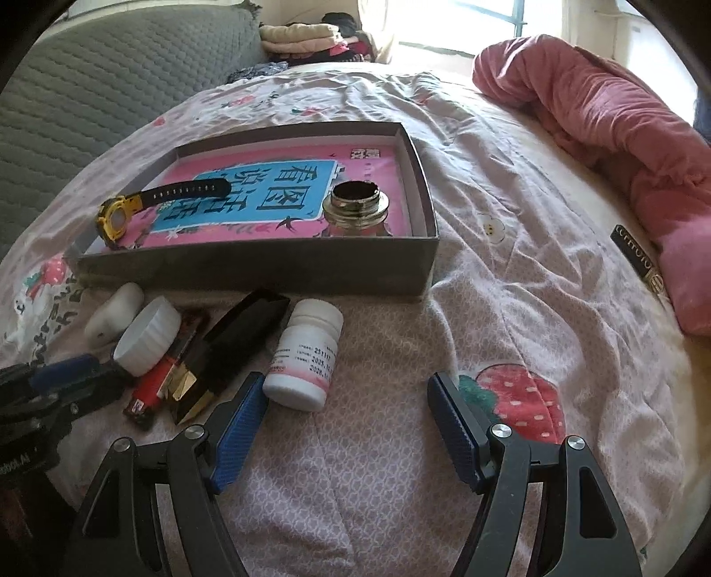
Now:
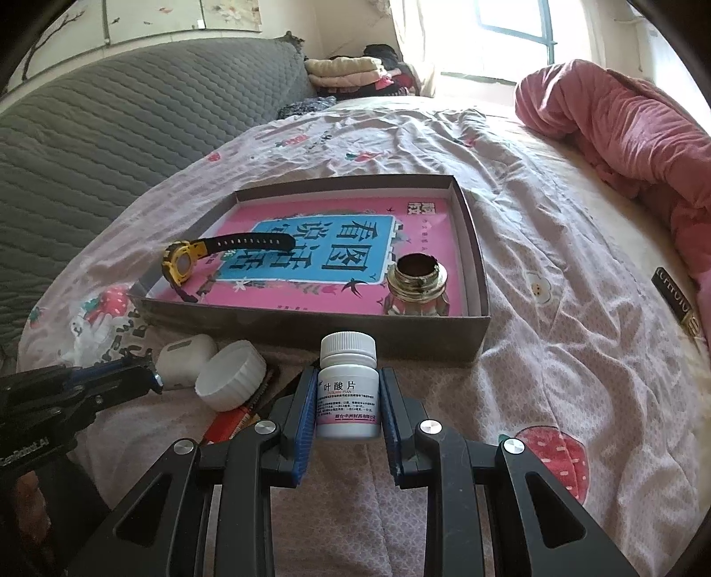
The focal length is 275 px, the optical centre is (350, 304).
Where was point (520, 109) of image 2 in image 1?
[477, 78]
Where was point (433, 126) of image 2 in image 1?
[384, 86]
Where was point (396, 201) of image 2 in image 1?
[339, 147]
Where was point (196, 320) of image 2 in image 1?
[127, 274]
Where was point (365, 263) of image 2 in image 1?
[302, 202]
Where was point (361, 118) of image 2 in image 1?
[310, 79]
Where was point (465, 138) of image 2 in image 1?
[417, 97]
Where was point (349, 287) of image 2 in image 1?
[284, 225]
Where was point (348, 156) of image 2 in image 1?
[293, 111]
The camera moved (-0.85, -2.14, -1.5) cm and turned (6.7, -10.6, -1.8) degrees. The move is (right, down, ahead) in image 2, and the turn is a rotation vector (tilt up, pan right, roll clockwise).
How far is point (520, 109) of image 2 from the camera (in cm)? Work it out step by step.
Same point in image 1: (477, 78)
Lens distortion: too large to triangulate
Depth by eye: about 65.0 cm
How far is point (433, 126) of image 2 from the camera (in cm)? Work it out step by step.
Same point in image 1: (384, 86)
Lens distortion: too large to triangulate
Depth by eye: about 57.1 cm
